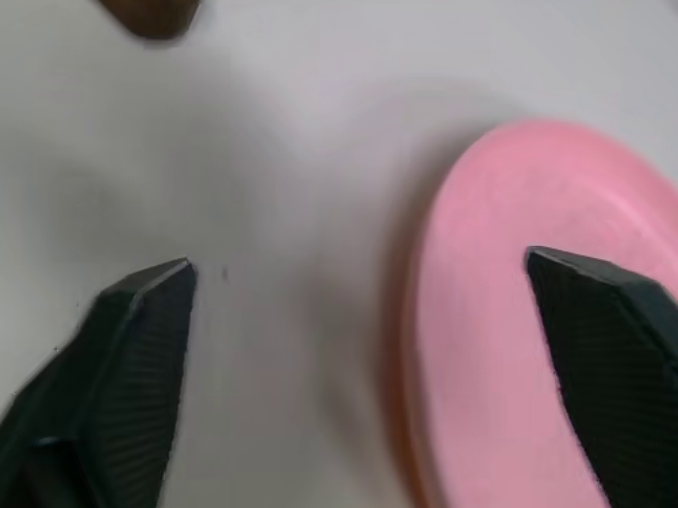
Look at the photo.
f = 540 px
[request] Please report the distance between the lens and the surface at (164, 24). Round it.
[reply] Estimated at 14 centimetres.
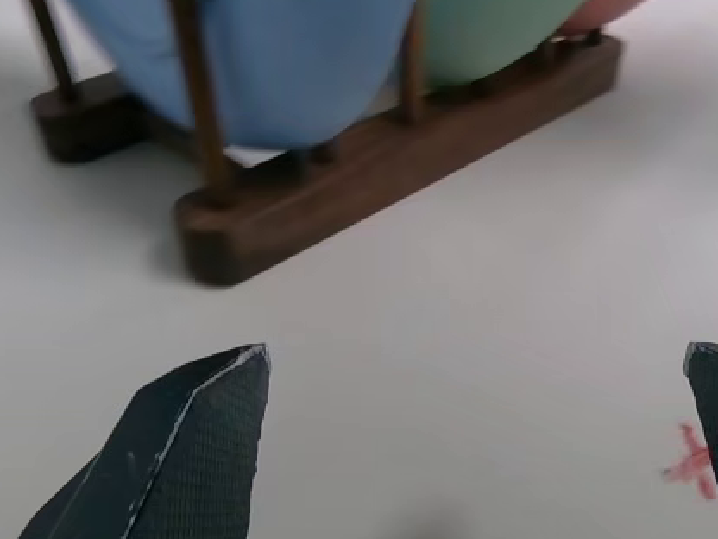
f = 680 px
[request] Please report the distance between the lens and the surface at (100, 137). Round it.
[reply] Estimated at 25 centimetres.
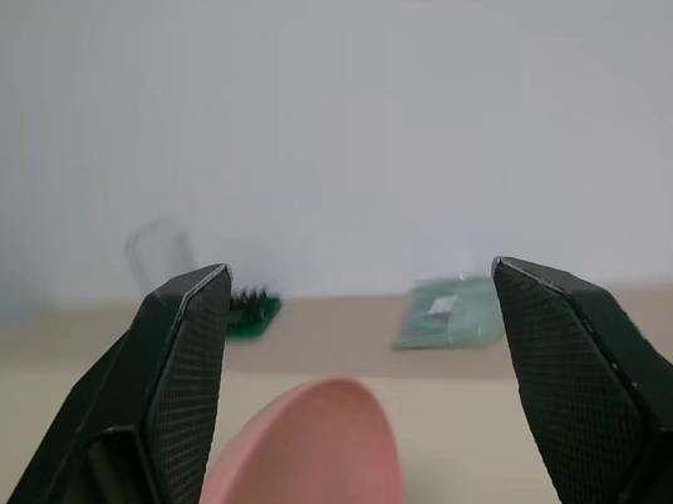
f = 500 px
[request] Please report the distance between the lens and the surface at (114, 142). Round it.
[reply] Estimated at 75 centimetres.
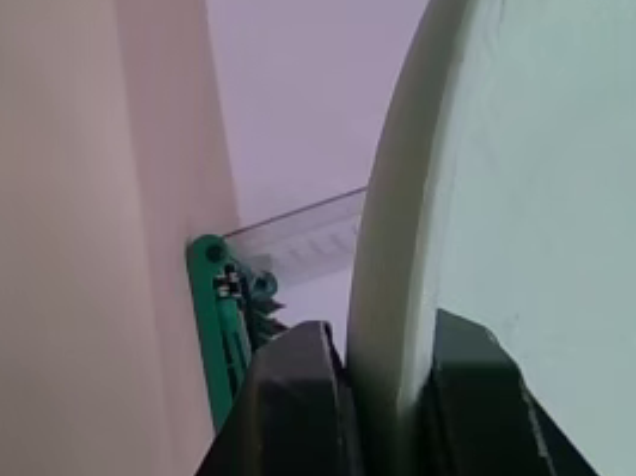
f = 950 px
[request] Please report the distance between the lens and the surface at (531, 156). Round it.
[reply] Estimated at 14 centimetres.
